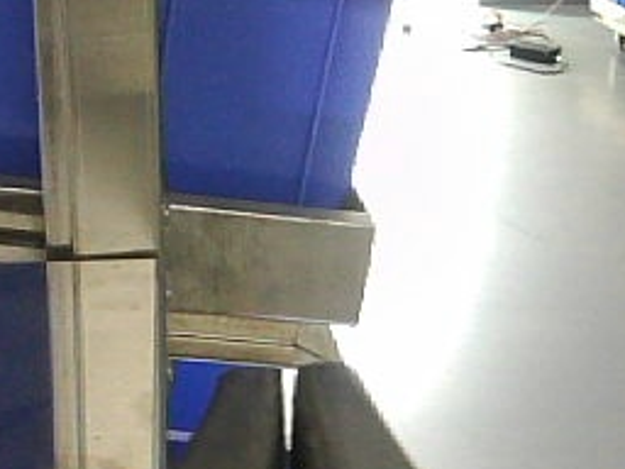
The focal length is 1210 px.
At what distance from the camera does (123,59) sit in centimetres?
62.6

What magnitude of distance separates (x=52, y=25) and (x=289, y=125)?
189 millimetres

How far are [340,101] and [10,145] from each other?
0.675 feet

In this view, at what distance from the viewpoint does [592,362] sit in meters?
2.536

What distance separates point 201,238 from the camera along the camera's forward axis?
28.69 inches

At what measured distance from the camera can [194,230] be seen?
0.726 metres

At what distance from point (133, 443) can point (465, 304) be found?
2333 millimetres

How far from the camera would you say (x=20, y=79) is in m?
0.715

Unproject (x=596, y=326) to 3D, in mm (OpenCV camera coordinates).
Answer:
(625, 201, 2694)

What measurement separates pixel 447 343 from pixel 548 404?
295 mm

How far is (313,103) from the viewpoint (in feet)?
2.482

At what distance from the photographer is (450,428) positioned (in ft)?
7.510

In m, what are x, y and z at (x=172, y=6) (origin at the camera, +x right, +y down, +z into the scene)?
(-0.084, -0.137, 0.718)

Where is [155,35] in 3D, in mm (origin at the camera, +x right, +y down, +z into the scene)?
(-82, -104, 623)

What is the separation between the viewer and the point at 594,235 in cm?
314.3

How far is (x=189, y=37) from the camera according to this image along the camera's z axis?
72.8 cm
